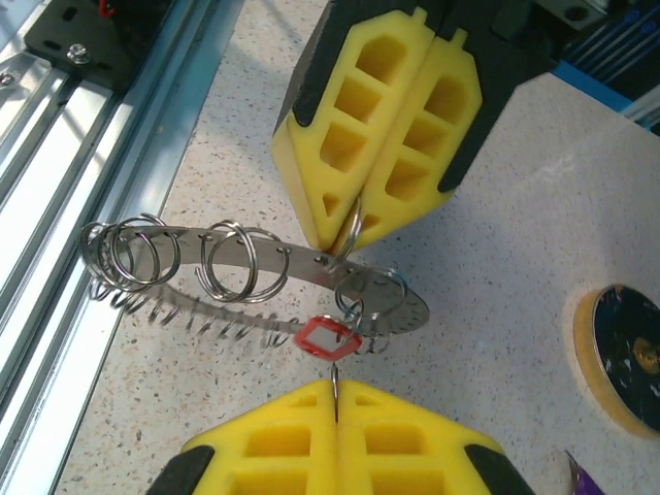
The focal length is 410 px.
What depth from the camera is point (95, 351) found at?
0.23 metres

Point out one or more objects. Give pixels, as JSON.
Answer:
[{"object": "keyring", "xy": [259, 259]}, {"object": "key", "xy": [329, 338]}]

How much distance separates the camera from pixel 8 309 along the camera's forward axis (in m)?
0.23

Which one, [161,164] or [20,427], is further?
[161,164]

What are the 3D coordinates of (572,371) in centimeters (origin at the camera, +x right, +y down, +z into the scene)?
(23.4, 11.7, 38.8)

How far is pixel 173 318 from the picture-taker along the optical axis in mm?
258

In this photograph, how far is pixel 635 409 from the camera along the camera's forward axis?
0.37m

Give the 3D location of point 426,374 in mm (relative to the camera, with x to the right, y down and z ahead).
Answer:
(75, 98, 320)

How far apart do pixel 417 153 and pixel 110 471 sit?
0.753 ft

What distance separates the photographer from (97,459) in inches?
8.46

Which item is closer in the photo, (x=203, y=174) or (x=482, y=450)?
(x=482, y=450)

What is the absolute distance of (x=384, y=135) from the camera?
10.3cm

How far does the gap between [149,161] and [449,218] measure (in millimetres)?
273

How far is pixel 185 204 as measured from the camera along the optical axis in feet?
0.95

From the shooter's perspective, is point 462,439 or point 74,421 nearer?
point 462,439

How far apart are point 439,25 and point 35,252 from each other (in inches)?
10.09

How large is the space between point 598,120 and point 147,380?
0.71 m

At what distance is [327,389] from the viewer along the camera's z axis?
84 millimetres
